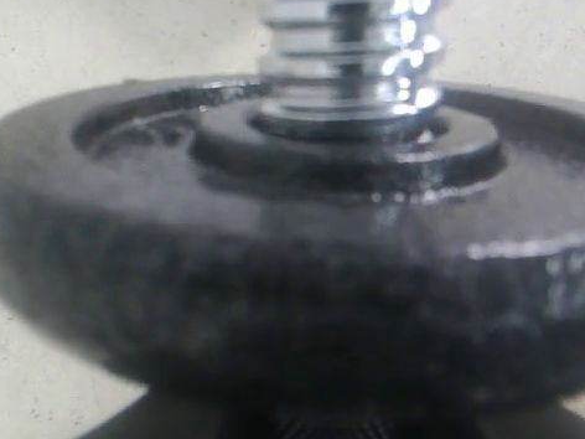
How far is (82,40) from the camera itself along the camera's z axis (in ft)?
0.749

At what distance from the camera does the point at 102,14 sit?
0.230 metres

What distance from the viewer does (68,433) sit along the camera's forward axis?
0.206 m

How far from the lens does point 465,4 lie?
222 millimetres

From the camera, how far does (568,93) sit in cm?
21.4

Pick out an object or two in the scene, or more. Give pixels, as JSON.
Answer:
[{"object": "disc", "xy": [340, 267]}]

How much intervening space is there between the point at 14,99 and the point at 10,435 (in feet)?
0.378

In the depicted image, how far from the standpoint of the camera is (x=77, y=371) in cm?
20.8

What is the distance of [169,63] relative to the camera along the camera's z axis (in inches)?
8.87

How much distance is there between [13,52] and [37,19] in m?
0.015

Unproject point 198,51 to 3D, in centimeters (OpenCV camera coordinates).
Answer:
(-3.4, -6.1, 22.6)

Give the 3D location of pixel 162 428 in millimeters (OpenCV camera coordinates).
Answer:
(-16, 26, 77)

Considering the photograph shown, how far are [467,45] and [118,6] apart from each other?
0.129 metres

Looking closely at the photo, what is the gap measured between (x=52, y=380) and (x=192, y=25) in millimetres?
133

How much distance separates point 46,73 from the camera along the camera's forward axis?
0.743ft
